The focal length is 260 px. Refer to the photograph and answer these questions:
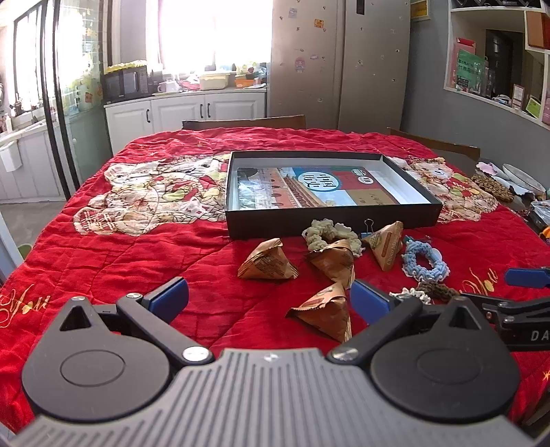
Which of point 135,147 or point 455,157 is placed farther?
point 455,157

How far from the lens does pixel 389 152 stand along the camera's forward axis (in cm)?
63.4

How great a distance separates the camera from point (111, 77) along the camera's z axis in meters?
1.581

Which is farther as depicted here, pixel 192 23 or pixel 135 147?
pixel 192 23

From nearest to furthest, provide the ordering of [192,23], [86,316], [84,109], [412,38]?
[86,316] < [412,38] < [84,109] < [192,23]

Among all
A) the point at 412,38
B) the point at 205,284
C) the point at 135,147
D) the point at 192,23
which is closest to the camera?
the point at 205,284

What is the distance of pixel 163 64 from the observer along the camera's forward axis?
76.67 inches

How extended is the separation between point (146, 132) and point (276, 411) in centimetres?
220.6

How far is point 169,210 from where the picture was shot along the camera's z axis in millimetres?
373

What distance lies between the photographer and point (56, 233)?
300 millimetres

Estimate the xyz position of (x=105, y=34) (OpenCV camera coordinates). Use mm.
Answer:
(-1532, -1690, 1504)

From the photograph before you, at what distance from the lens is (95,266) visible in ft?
0.858

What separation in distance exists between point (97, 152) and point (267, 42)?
1.689 metres

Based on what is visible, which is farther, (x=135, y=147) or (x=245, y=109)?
(x=245, y=109)

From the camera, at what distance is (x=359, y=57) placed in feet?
4.263

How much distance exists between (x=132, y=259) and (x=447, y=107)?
159.7 cm

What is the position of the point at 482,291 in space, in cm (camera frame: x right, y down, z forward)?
(26.3, 9.1, 22.8)

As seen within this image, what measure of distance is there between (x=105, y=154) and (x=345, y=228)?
2375 mm

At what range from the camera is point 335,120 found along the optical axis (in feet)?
5.009

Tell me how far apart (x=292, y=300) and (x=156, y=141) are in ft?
2.036

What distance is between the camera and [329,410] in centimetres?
4.1

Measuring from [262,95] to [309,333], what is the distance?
185.9cm

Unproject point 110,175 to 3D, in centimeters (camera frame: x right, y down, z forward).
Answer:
(-34.5, -9.1, 46.5)
